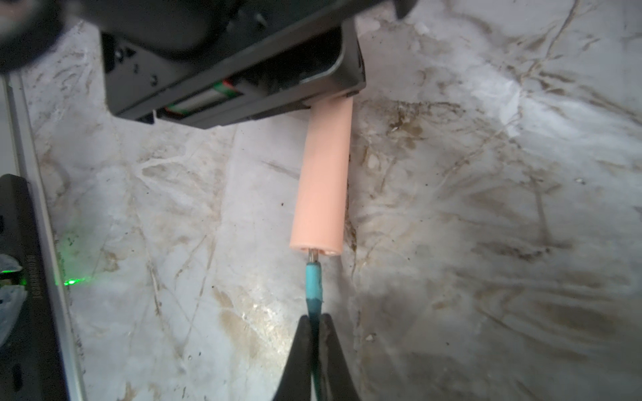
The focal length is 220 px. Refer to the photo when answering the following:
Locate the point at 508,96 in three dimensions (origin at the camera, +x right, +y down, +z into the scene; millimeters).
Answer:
(110, -55, 129)

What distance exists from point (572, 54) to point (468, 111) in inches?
2.51

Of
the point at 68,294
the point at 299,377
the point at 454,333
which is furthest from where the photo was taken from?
the point at 68,294

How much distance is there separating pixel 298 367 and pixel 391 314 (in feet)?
0.202

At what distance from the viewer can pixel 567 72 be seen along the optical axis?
12.6 cm

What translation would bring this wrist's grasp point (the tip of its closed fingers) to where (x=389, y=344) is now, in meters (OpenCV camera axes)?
(0.035, 0.014, 0.013)

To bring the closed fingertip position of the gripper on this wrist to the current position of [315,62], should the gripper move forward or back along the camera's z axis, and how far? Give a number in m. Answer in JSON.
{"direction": "back", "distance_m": 0.033}

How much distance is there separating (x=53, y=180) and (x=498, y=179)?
0.325 meters

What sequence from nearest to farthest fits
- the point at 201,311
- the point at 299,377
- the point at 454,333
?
1. the point at 299,377
2. the point at 454,333
3. the point at 201,311

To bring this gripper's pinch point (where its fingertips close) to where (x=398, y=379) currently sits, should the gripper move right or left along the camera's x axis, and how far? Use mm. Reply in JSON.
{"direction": "right", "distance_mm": 37}

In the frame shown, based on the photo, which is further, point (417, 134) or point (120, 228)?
point (120, 228)

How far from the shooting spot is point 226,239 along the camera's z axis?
14.1cm

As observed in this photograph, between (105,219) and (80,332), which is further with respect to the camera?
(105,219)

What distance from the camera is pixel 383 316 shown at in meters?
0.112

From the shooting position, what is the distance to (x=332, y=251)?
4.04 inches

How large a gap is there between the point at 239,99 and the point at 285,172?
0.076 m

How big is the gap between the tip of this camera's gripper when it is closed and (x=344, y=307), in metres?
0.026

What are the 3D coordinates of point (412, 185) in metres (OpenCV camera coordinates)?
(0.054, -0.007, 0.126)

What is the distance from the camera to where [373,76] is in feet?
0.495

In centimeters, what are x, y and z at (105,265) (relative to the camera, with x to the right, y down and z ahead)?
(-14.6, 4.3, 15.5)

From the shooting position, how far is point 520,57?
0.133m

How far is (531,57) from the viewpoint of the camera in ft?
0.433

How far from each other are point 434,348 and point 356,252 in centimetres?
5.3

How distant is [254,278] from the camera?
131 mm

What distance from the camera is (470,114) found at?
130 mm

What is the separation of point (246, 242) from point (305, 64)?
10.4 cm
